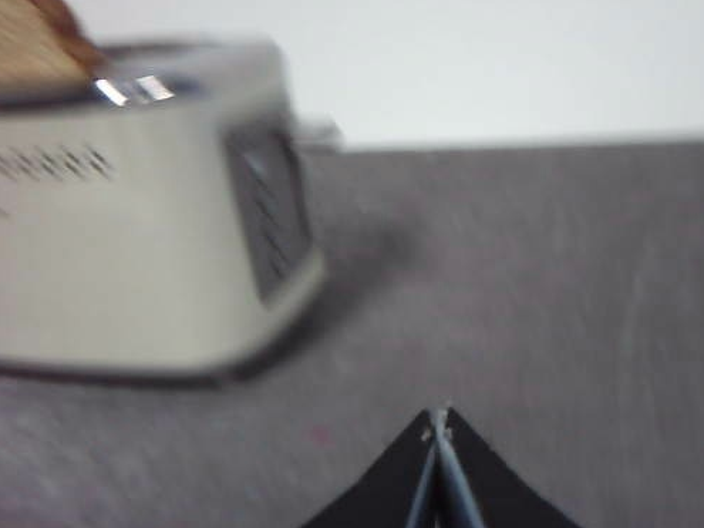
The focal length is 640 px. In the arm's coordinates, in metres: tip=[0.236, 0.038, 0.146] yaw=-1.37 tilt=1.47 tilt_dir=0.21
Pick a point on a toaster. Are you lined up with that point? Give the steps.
Toaster: pixel (128, 205)
Going straight down, the gripper lands: below the picture
Error right in the picture ≈ -0.151 m
Error up in the picture ≈ 0.203 m
Picture right, in the arm's axes = (cos(yaw), sin(yaw)) = (cos(-1.37), sin(-1.37)) = (0.199, -0.980)
Picture up, in the arm's axes = (-sin(yaw), cos(yaw)) = (0.980, 0.199)
Move = error right × picture right + error up × picture up = -0.151 × (0.199, -0.980) + 0.203 × (0.980, 0.199) = (0.169, 0.188) m
Target = tip + move = (0.236, 0.038) + (0.169, 0.188) = (0.405, 0.226) m
Length of the move = √(0.169² + 0.188²) = 0.253 m
Lined up (within 0.02 m)? 0.253 ≥ 0.02, so no
